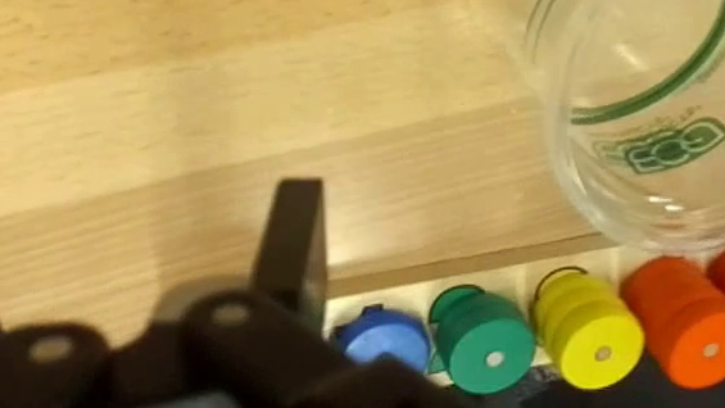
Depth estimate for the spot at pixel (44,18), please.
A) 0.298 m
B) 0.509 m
A)
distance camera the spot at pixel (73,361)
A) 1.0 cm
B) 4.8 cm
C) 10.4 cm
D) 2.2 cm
C)
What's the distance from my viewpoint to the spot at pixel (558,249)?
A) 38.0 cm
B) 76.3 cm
A)
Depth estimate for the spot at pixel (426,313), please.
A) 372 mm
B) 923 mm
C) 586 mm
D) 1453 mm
A)
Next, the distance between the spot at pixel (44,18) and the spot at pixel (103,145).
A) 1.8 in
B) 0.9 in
A)
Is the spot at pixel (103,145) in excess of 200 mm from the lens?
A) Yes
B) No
A)
